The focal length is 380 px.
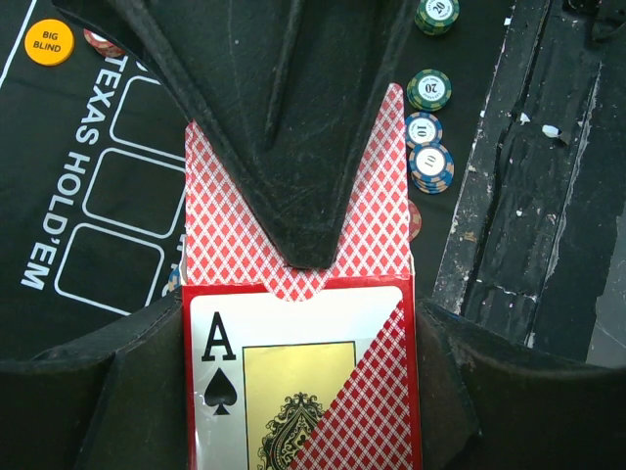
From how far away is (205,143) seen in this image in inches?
4.54

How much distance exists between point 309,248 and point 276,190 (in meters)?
0.017

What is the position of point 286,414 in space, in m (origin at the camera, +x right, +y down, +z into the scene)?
(-0.005, 0.046, 0.100)

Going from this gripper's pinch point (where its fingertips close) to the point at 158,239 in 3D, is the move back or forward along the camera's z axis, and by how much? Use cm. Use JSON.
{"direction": "forward", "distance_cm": 21.9}

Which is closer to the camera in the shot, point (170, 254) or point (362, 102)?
point (362, 102)

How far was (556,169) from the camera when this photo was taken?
0.378 m

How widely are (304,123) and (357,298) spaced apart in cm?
4.8

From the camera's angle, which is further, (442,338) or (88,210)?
(88,210)

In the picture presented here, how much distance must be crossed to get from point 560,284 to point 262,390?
388mm

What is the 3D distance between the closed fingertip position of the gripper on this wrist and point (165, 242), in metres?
0.256

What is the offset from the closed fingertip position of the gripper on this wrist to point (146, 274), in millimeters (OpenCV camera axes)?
(-151, 17, 215)

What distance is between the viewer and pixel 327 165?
94mm

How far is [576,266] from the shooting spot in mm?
365

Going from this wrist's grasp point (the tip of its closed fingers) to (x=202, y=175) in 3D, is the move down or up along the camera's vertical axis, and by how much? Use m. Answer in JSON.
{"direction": "up", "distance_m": 0.037}

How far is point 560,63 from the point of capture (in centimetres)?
39.0

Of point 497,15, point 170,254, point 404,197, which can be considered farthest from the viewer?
point 497,15

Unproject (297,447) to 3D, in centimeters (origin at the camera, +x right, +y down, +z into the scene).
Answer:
(-0.2, 5.5, 10.0)

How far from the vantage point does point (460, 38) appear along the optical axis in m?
0.390

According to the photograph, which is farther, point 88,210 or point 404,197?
point 88,210

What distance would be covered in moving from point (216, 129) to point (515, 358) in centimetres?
7.8

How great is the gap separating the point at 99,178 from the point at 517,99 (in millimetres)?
428

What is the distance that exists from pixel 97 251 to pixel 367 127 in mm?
352

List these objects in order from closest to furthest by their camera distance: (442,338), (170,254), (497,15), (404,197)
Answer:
(442,338), (404,197), (170,254), (497,15)

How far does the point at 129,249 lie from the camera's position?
36.7 centimetres

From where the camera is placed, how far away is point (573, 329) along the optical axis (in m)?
0.359

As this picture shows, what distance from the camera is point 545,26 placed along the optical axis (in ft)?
1.293

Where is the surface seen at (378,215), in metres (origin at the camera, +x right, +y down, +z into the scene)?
(0.021, -0.006, 0.111)
